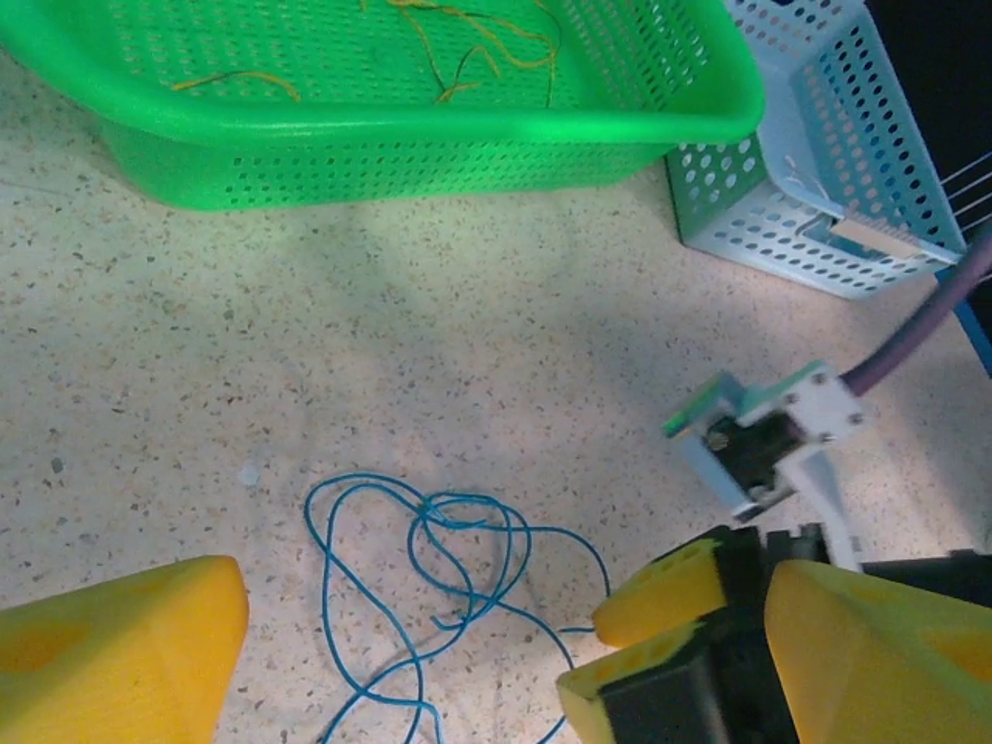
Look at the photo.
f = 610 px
Question: does the tool need to go right to center on the green basket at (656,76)
Answer: yes

Question: tell me up or down in the wrist image to point at the green basket
Answer: up

Question: What's the forward offset of the green basket from the fingertips along the tool axis? Measure in cm. Number only.
Answer: 37.6

